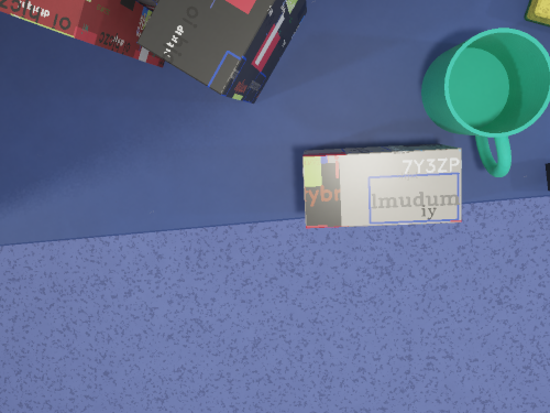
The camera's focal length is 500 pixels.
How far away from the viewer does the box at pixel (229, 13) sit?
(A) 0.165 m (B) 0.304 m

B

Compare the depth of the spot at (520, 375) and the spot at (442, 82); which is closer to the camera?
(A) the spot at (442, 82) (B) the spot at (520, 375)

A

Less than 1 m between the lens and the mug at pixel (490, 90)?
(A) No (B) Yes

B

What's the range from the camera to the spot at (495, 3)?
(A) 0.211 m (B) 0.446 m (C) 0.145 m (D) 0.307 m

B

Order the spot at (386, 197) and the spot at (216, 283) by distance to the camera: which is closest?
(A) the spot at (216, 283) (B) the spot at (386, 197)

B

What is the depth value of the spot at (405, 160)?
(A) 0.229 m (B) 0.397 m

B

Tell me the distance from the camera to the spot at (421, 221).
(A) 0.722 m (B) 0.404 m (C) 1.290 m

B

